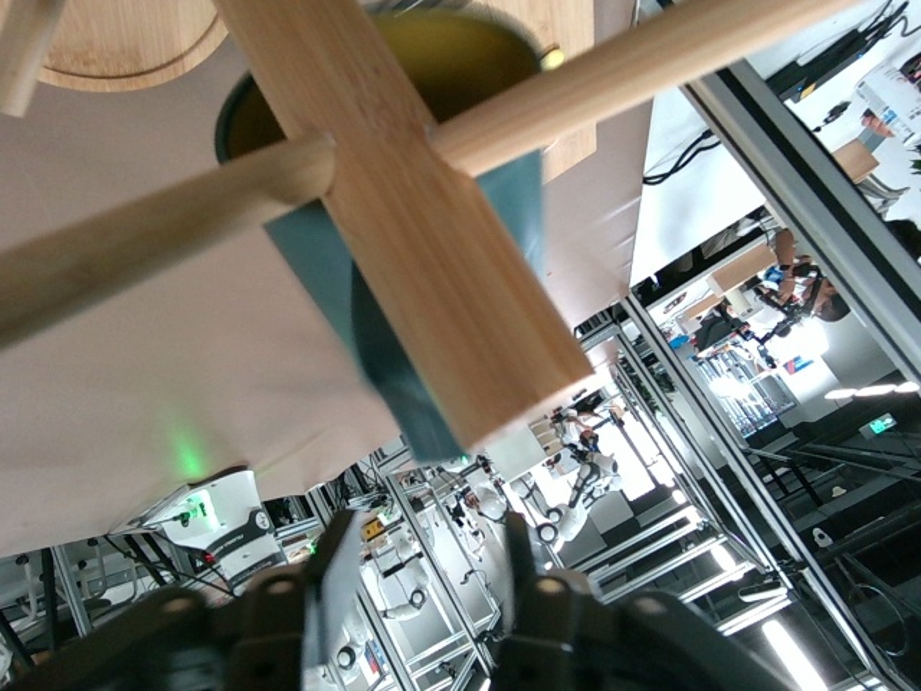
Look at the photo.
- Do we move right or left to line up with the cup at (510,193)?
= right
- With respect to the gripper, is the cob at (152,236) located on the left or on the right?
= Not in frame.
